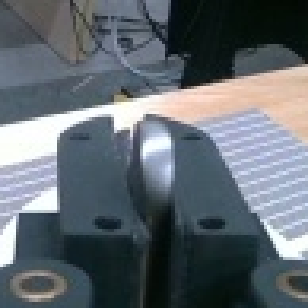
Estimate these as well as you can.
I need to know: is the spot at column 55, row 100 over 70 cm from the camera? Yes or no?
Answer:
Yes
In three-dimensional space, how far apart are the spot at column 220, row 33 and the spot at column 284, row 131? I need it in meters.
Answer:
Approximately 1.039 m
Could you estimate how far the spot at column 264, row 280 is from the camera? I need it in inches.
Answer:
Approximately 3.0 in
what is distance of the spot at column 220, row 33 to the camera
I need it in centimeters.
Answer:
Approximately 163.4 cm
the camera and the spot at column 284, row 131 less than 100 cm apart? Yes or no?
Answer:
Yes
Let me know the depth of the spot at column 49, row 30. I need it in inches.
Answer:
Approximately 76.1 in
